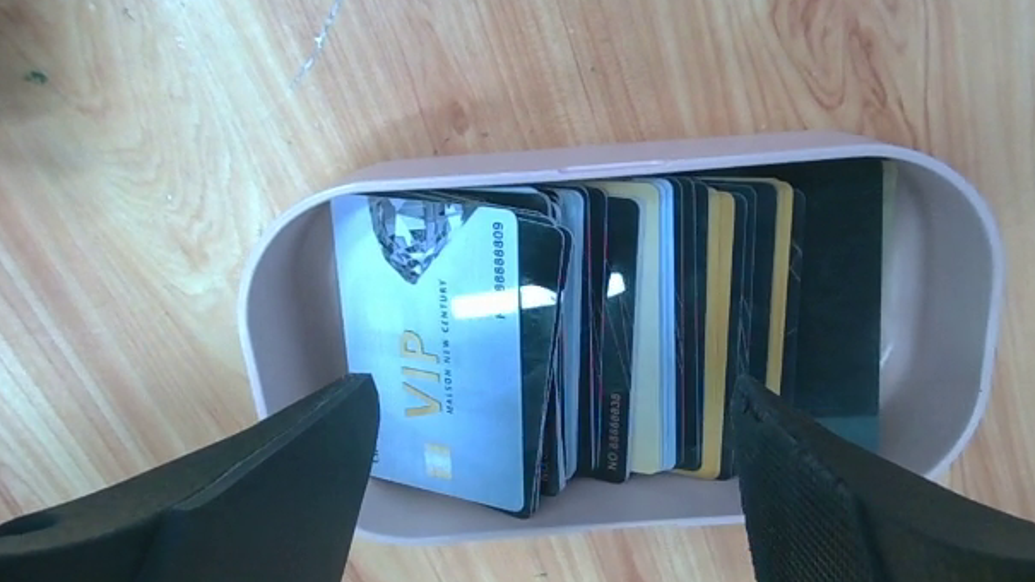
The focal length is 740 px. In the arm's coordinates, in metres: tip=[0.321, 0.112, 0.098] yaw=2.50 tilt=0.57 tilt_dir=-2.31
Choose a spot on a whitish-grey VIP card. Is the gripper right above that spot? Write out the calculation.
Whitish-grey VIP card: pixel (428, 269)
Where the gripper would land: (543, 329)
Error right in the picture ≈ -0.029 m
Error up in the picture ≈ 0.013 m
Picture right, in the arm's axes = (cos(yaw), sin(yaw)) = (cos(2.50), sin(2.50)) = (-0.801, 0.598)
Picture up, in the arm's axes = (-sin(yaw), cos(yaw)) = (-0.598, -0.801)
Move = error right · picture right + error up · picture up = -0.029 · (-0.801, 0.598) + 0.013 · (-0.598, -0.801) = (0.015, -0.028) m
Goal = tip + move = (0.321, 0.112) + (0.015, -0.028) = (0.336, 0.084) m
Distance to move = √(0.015² + (-0.028)²) = 0.032 m
Lined up (within 0.02 m)? 0.032 ≥ 0.02, so no
